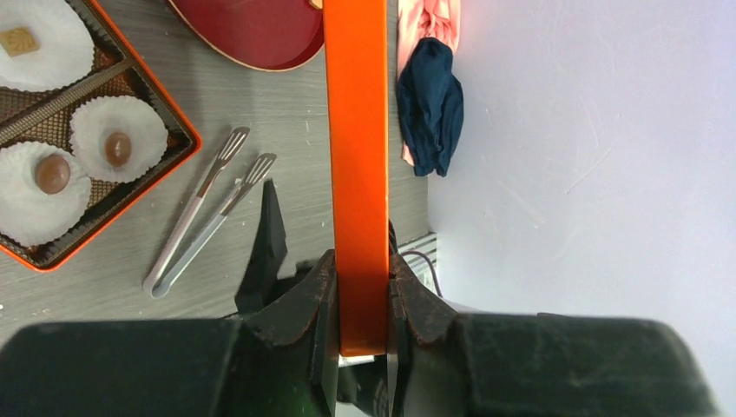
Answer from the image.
farther from camera: pixel (x=463, y=304) or pixel (x=213, y=288)?
pixel (x=463, y=304)
Do you think pixel (x=261, y=90) or pixel (x=83, y=101) is closer to the camera?
pixel (x=83, y=101)
hey which is further back, pixel (x=527, y=44) or pixel (x=406, y=286)
pixel (x=527, y=44)
What's the distance from my viewpoint to pixel (x=522, y=171)? I need it in cm.
82.1 centimeters
dist pixel (x=261, y=90) to pixel (x=406, y=286)? I need it in cm.
51.1 centimeters
Please estimate how far pixel (x=522, y=171) lies from pixel (x=463, y=304). I need it in cm.
37.6 centimeters
